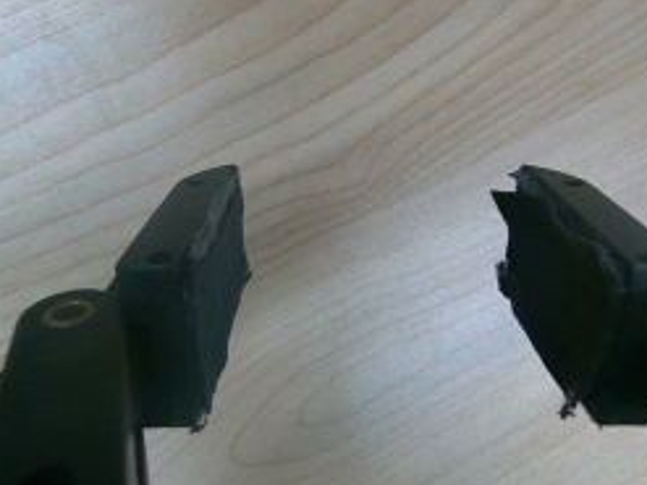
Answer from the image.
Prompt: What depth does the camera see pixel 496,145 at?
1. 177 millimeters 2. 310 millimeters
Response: 1

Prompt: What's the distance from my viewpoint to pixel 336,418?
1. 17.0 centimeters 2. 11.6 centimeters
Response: 1

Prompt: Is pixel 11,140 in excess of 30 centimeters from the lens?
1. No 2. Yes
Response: 1

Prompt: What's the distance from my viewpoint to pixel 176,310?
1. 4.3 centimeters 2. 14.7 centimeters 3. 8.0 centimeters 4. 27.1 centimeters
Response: 3

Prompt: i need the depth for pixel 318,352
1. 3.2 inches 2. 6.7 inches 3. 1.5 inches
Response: 2

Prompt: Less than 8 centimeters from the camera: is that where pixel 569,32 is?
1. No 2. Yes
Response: 1

